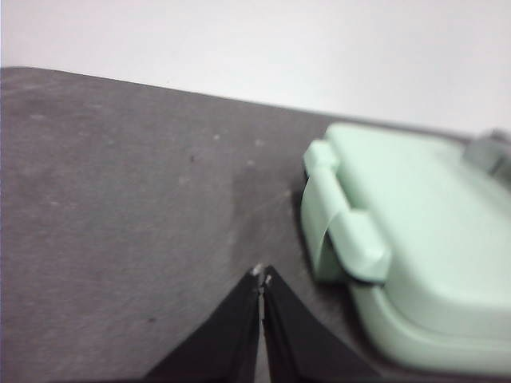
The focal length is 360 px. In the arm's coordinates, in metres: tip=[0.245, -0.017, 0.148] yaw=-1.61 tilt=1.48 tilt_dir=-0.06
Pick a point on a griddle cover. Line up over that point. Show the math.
Griddle cover: pixel (415, 232)
Going straight down, the gripper lands: below the image
Gap right in the image ≈ 0.108 m
Gap up in the image ≈ 0.106 m
Image right, in the arm's axes = (cos(yaw), sin(yaw)) = (cos(-1.61), sin(-1.61)) = (-0.039, -0.999)
Image up, in the arm's axes = (-sin(yaw), cos(yaw)) = (0.999, -0.039)
Move = gap right * image right + gap up * image up = 0.108 * (-0.039, -0.999) + 0.106 * (0.999, -0.039) = (0.102, -0.112) m
Target = tip + move = (0.245, -0.017) + (0.102, -0.112) = (0.347, -0.129) m
Distance to move = sqrt(0.102^2 + (-0.112)^2) = 0.151 m
Lined up already (within 0.02 m)? 0.151 >= 0.02, so no
